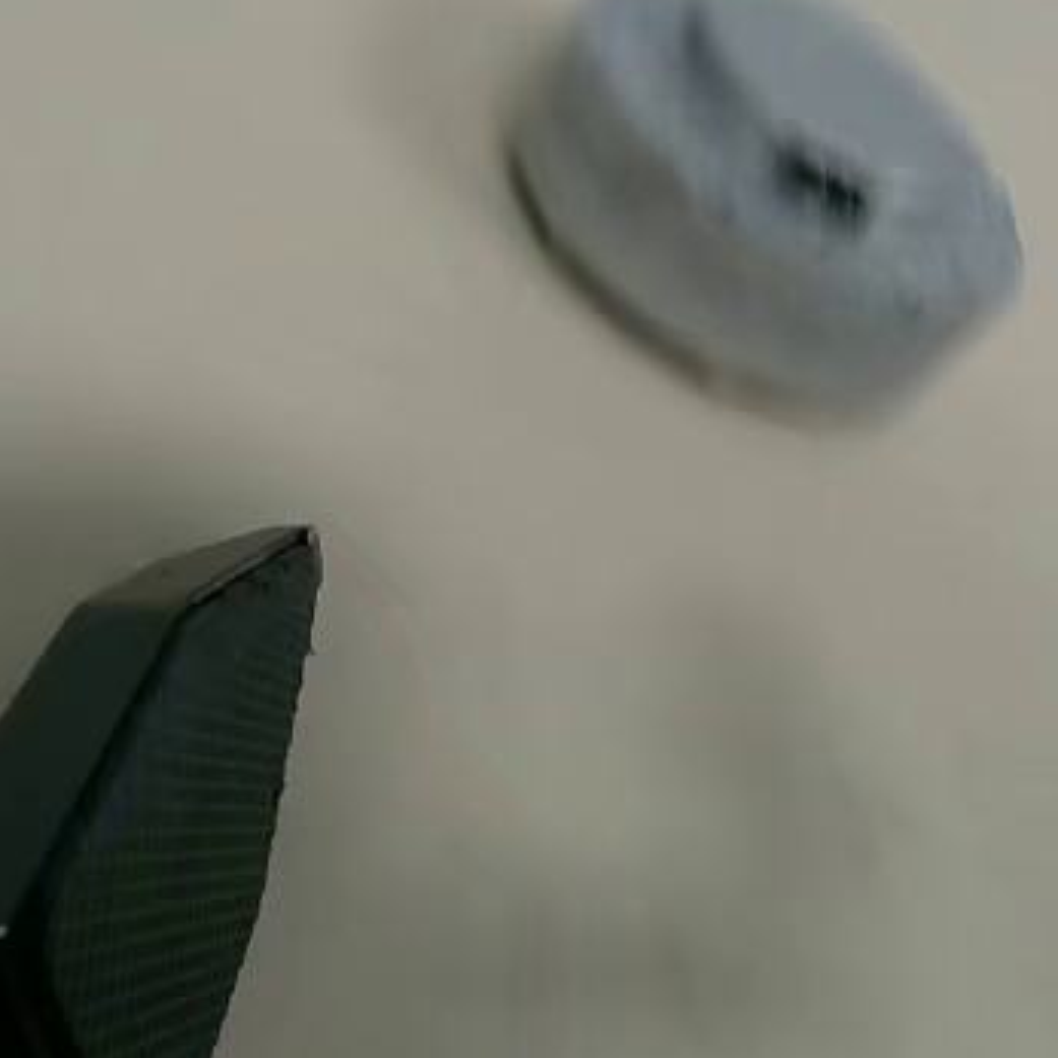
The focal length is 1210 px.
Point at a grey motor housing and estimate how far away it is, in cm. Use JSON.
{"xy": [730, 153], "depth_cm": 17.4}
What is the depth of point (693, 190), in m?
0.167
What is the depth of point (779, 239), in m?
0.169
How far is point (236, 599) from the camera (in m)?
0.081
